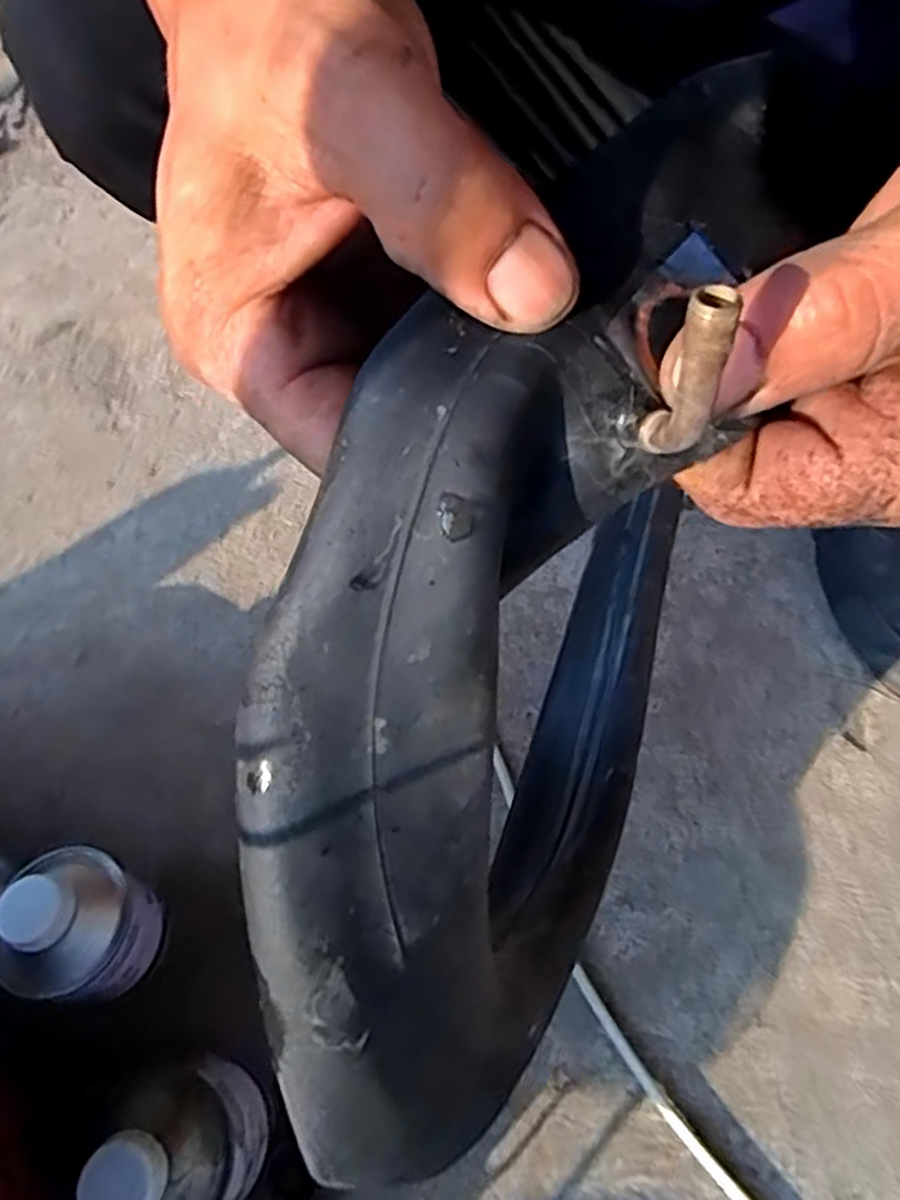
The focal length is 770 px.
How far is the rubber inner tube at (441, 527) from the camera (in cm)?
15.7
